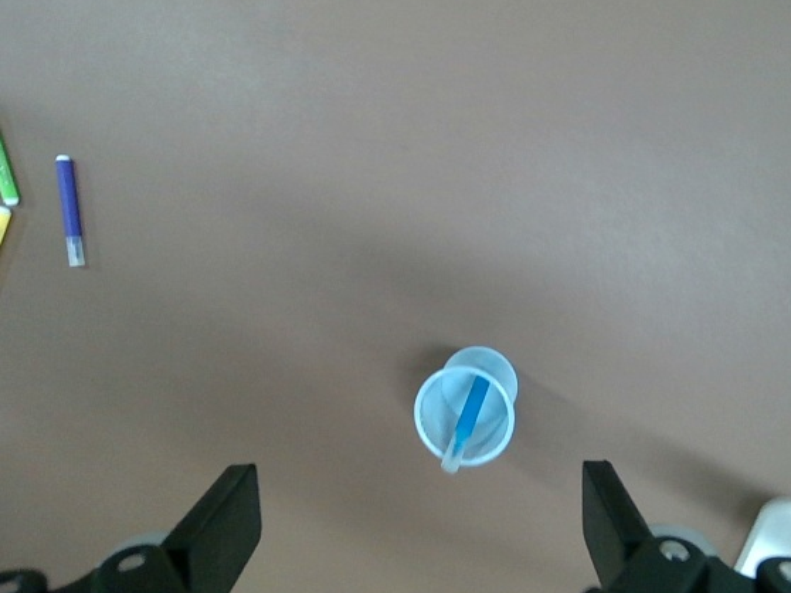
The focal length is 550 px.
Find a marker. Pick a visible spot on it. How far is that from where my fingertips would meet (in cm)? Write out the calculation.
Where the fingertips would meet: pixel (420, 470), depth ≈ 16.4 cm
Marker: pixel (64, 162), depth ≈ 64.6 cm
Forward = object depth - fingertip depth = 64.6 - 16.4 = 48.2 cm
Right of the fingertips ≈ -45.6 cm
Down from the fingertips ≈ -18.8 cm
Distance = √(forward² + right² + down²) = √(48.2² + (-45.6)² + (-18.8)²) = 69.0 cm
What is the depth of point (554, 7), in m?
0.543
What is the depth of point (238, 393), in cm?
63.0
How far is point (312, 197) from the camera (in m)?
0.600
